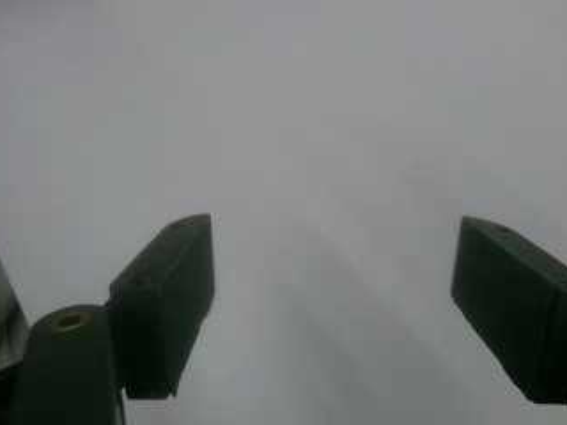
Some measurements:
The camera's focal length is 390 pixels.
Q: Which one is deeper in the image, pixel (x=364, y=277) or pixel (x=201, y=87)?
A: Pixel (x=201, y=87)
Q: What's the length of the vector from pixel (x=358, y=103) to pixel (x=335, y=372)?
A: 15.4 centimeters
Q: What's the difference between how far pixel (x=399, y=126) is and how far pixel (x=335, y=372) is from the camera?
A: 6.0 centimeters
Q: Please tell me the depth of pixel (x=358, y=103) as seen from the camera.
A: 23.4 centimeters
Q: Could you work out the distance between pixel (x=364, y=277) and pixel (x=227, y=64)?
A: 16.8 centimeters
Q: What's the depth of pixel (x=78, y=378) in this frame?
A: 5.6 centimeters
